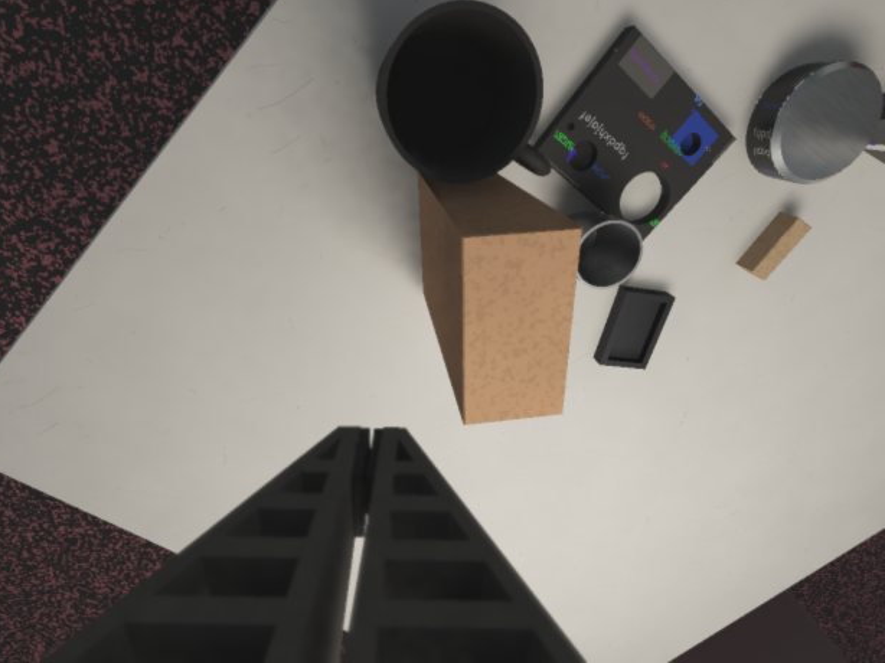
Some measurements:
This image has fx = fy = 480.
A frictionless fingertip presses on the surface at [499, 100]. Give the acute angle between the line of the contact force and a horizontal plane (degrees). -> About 1 deg.
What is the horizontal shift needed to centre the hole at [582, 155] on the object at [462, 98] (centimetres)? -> About 11.7 cm.
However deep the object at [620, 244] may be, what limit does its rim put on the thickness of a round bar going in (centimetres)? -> About 4.9 cm.
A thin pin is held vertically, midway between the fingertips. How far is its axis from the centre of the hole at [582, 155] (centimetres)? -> About 16.8 cm.
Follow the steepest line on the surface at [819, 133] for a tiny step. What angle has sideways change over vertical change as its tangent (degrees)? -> About 90 deg.
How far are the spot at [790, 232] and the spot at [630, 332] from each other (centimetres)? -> About 14.9 cm.
